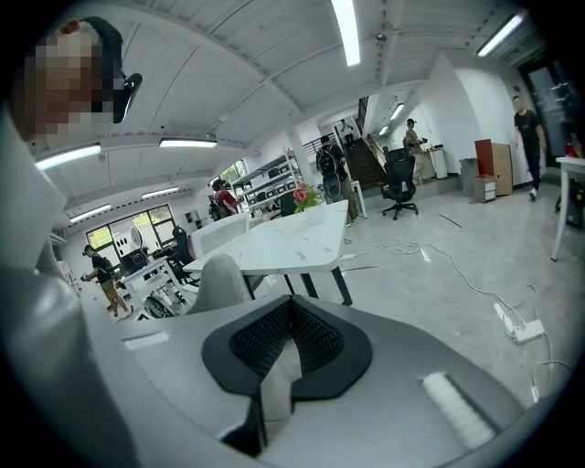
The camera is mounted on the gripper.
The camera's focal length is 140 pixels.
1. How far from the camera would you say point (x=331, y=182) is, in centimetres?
219.7 centimetres
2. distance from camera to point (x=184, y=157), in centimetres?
282.0 centimetres
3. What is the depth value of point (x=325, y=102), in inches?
99.0 inches
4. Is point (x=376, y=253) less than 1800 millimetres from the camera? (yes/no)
yes
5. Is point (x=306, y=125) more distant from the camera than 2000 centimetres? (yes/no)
no
